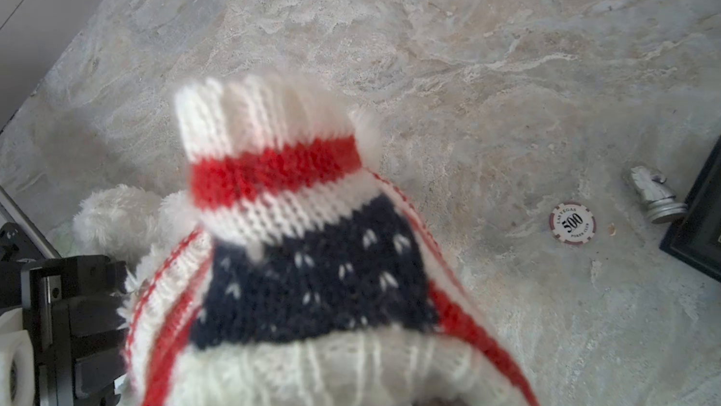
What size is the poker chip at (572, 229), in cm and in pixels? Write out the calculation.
Physical span ≈ 3.9 cm
Edge pixels: (572, 203), (572, 244)
Span in pixels = 244 − 203 = 41 px
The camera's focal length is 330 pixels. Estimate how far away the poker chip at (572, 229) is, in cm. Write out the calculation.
Depth = focal length × physical span ÷ span in pixels = 330 × 3.9 ÷ 41 = 31.4 cm
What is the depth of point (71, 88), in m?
0.516
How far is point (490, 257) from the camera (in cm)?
33.7
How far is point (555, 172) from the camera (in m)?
0.342
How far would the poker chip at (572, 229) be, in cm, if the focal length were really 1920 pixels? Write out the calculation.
Depth = focal length × physical span ÷ span in pixels = 1920 × 3.9 ÷ 41 = 182.6 cm
